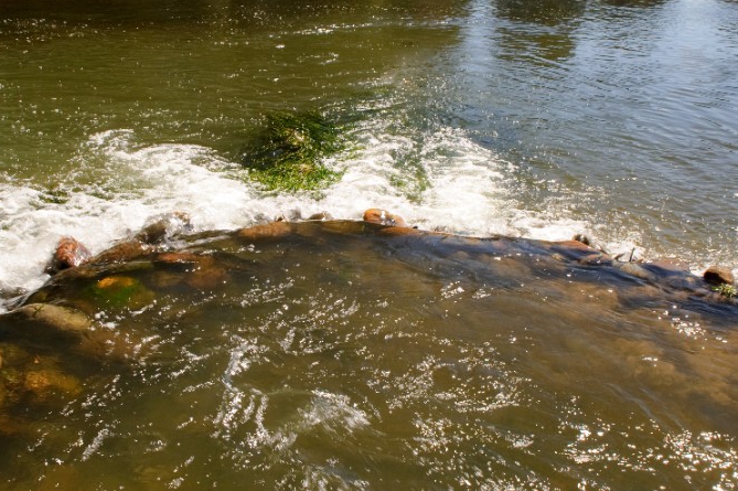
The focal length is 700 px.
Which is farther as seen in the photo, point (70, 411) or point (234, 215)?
point (234, 215)

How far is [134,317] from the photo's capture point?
265 inches

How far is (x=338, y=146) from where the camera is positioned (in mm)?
11815

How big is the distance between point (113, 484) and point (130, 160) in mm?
6930

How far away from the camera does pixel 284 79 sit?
15524 mm

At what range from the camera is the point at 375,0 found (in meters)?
26.6

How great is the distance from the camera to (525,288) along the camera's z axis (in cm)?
759

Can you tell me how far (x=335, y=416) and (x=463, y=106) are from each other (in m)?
10.2

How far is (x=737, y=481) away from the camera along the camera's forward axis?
5.17m

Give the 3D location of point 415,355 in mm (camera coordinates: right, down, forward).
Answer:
(411, 994, 6333)

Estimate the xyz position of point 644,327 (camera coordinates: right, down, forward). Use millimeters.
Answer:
(2712, 801, 7008)

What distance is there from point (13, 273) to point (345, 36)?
47.1 feet

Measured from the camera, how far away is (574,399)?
5.89 meters

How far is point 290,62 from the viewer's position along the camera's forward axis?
55.8 feet

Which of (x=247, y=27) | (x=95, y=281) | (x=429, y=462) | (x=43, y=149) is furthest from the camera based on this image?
(x=247, y=27)

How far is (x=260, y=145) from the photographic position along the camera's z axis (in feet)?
38.1

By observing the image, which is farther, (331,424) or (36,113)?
(36,113)

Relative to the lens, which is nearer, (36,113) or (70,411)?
(70,411)

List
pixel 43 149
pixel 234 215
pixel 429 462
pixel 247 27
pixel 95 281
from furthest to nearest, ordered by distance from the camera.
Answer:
pixel 247 27 → pixel 43 149 → pixel 234 215 → pixel 95 281 → pixel 429 462

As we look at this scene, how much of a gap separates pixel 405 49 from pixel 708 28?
12.2 meters

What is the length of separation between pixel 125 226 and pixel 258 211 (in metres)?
1.75

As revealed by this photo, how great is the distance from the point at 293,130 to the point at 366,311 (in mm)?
5996

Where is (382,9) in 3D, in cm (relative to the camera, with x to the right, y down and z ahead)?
(45, -847, 2483)
